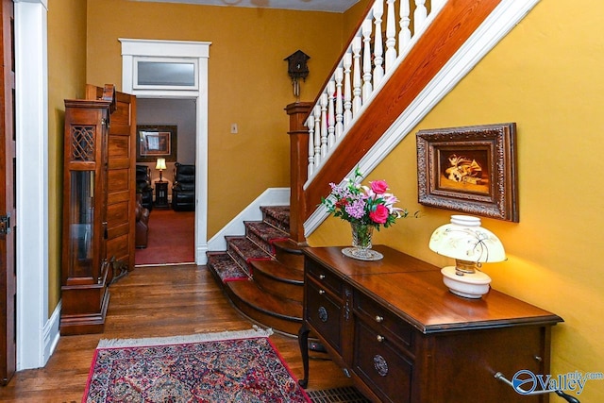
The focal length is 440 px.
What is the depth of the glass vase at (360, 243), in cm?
235.7
